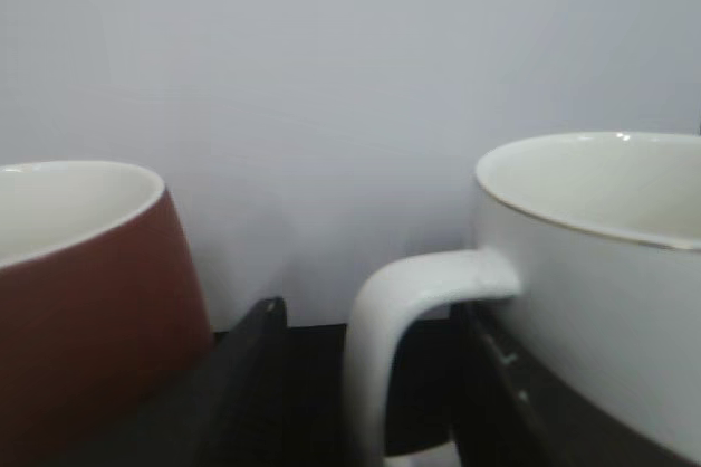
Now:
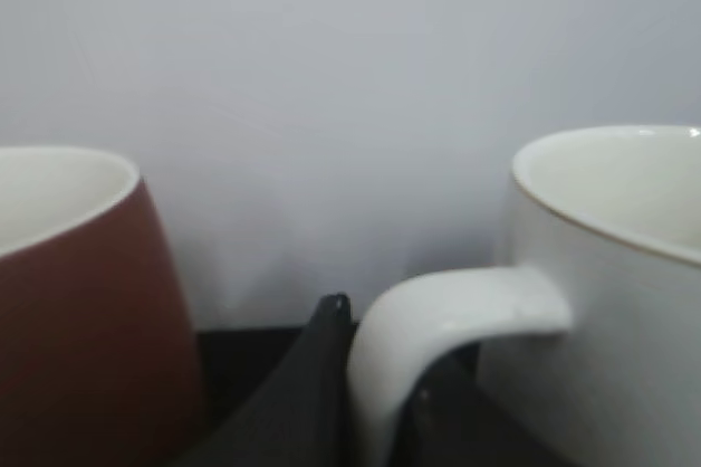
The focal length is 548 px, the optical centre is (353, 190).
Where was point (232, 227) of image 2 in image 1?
[246, 228]
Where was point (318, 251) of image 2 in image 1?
[324, 249]
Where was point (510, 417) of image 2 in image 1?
on the gripper
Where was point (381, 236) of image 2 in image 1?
[381, 233]
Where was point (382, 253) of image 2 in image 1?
[382, 249]
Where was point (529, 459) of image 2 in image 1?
on the gripper
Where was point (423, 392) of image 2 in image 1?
on the gripper
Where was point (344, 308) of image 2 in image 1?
on the gripper
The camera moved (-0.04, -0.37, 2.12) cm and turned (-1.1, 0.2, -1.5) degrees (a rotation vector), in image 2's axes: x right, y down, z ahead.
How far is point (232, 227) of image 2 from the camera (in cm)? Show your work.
Match in image 1: (246, 228)
Lens distortion: small
With the camera's turn undone = (246, 228) rotated by (1.1, -0.2, 1.5) degrees = (243, 215)
Disparity in y = 215 - 227 = -12 px
Pixels from centre = 215 - 190 = 25 px
Depth = (focal length * move down - pixels from centre * move ahead) / disparity = (548 * (-0.37) - 25 * 2.12) / (-12) = (-202.76 - 53) / (-12) = -255.76 / (-12) = 21.3 cm
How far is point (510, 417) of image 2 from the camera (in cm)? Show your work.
Match in image 1: it moves with the camera, so can't triangulate
Depth ~ 7.4 cm
